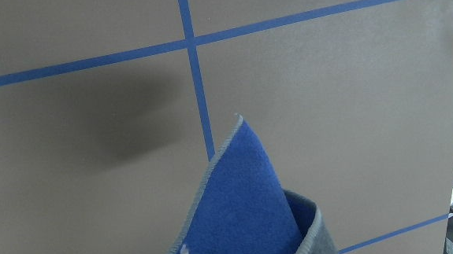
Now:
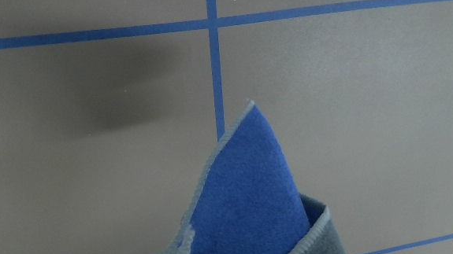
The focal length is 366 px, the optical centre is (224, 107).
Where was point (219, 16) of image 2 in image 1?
[196, 35]
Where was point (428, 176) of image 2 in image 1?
[412, 163]
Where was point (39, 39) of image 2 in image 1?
[27, 75]
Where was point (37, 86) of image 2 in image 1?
[29, 119]
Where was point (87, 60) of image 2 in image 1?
[75, 89]
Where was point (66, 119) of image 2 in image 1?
[60, 148]
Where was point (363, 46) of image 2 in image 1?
[336, 49]
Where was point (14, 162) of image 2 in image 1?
[14, 193]
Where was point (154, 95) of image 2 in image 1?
[142, 116]
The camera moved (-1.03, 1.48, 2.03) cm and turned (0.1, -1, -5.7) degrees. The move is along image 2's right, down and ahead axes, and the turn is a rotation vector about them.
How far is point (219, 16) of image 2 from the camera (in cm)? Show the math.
In image 1: (196, 35)
Lens distortion: small
Without the rotation = (196, 35) rotated by (-0.1, 1, 5.7) degrees = (210, 34)
Parallax in y = 34 - 16 = 18 px
Pixels from centre = 34 - 107 = -73 px
Depth = (focal length × move down - pixels from centre × move ahead) / parallax = (366 × 1.48 - (-73) × 2.03) / 18 = (541.68 - (-148.19)) / 18 = 689.87 / 18 = 38.3 cm
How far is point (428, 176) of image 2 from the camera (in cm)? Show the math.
In image 1: (412, 163)
Lens distortion: small
Without the rotation = (412, 163) rotated by (-0.1, 1, 5.7) degrees = (414, 183)
Parallax in x = 414 - 428 = -14 px
Pixels from centre = 414 - 224 = 190 px
Depth = (focal length × move right - pixels from centre × move ahead) / parallax = (366 × (-1.03) - 190 × 2.03) / (-14) = (-376.98 - 385.7) / (-14) = -762.68 / (-14) = 54.5 cm
